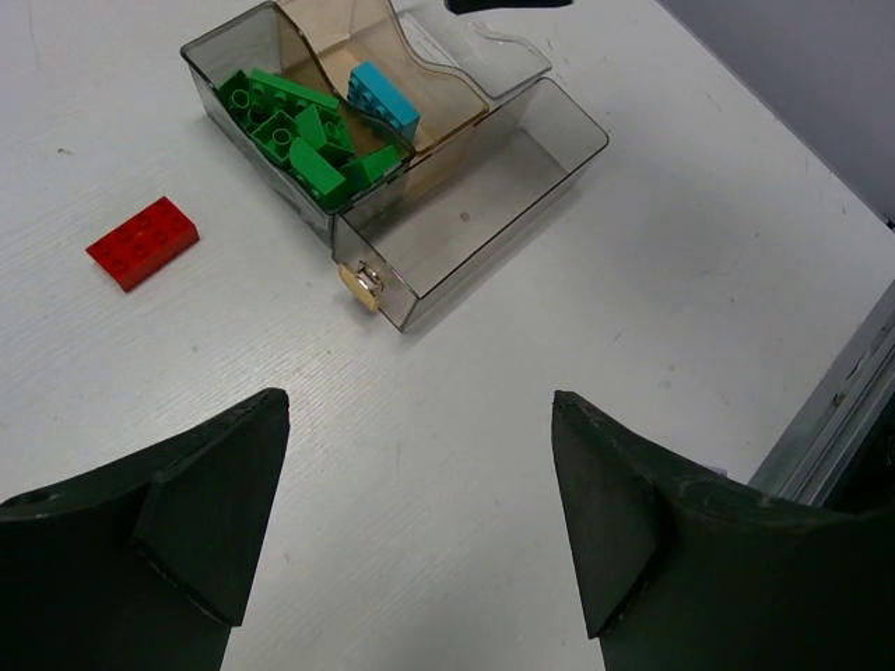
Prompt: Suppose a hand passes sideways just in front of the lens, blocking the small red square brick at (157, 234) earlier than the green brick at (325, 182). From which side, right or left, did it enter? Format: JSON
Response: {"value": "left"}

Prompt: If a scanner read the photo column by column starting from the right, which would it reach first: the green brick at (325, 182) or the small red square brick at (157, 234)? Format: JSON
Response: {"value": "the green brick"}

